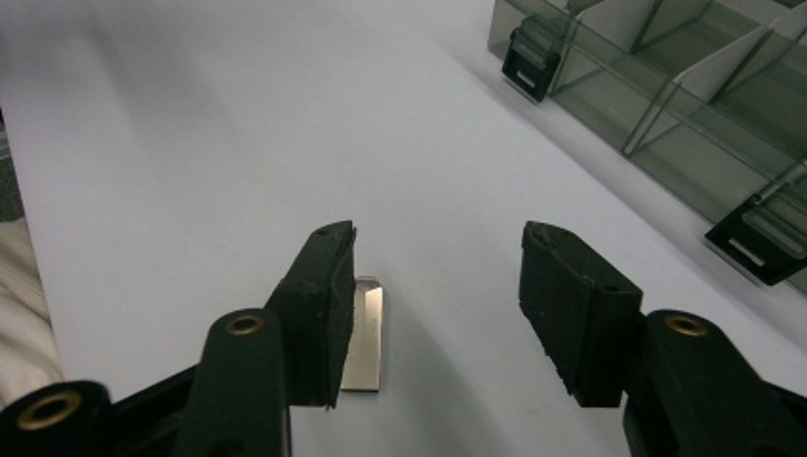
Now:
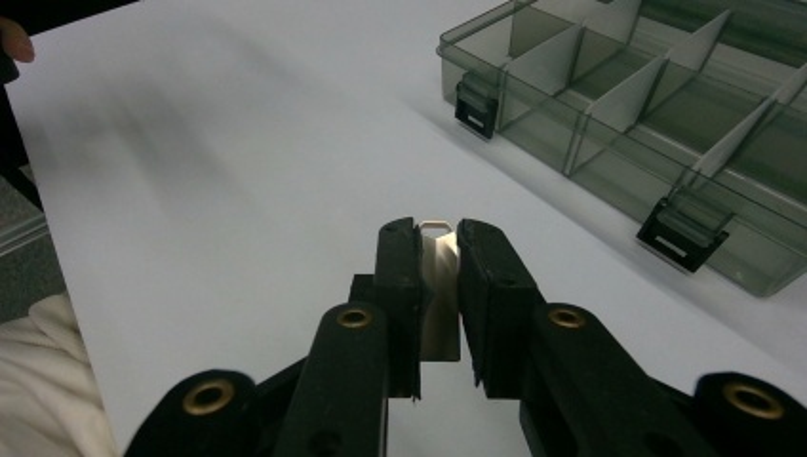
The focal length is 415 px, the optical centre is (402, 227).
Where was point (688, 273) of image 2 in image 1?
[762, 285]
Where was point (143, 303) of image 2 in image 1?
[115, 253]
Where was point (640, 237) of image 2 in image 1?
[709, 237]
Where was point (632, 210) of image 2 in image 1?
[700, 204]
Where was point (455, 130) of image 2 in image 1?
[500, 87]
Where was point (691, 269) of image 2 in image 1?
[769, 282]
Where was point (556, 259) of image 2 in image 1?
[610, 252]
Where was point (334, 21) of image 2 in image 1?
out of view
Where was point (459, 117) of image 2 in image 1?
[507, 72]
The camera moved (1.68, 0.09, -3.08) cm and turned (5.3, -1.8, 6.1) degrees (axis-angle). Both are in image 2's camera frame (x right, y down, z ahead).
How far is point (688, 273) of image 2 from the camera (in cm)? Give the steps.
Same point in image 1: (762, 285)
Lens distortion: small
Without the rotation = (762, 285) rotated by (-5.3, 1.8, -6.1) degrees = (797, 286)
Parallax in x = 797 − 688 = 109 px
Pixels from centre = 797 − 402 = 395 px
Depth = (focal length × move right − pixels from centre × move ahead) ÷ parallax = (415 × 1.68 − 395 × (-3.08)) ÷ 109 = (697.2 − (-1216.6)) ÷ 109 = 1913.8 ÷ 109 = 17.6 cm
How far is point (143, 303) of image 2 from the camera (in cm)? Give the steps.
Same point in image 1: (115, 253)
Lens distortion: small
Without the rotation = (115, 253) rotated by (-5.3, 1.8, -6.1) degrees = (137, 320)
Parallax in y = 320 − 303 = 17 px
Pixels from centre = 320 − 227 = 93 px
Depth = (focal length × move down − pixels from centre × move ahead) ÷ parallax = (415 × 0.09 − 93 × (-3.08)) ÷ 17 = (37.35 − (-286.44)) ÷ 17 = 323.79 ÷ 17 = 19.0 cm
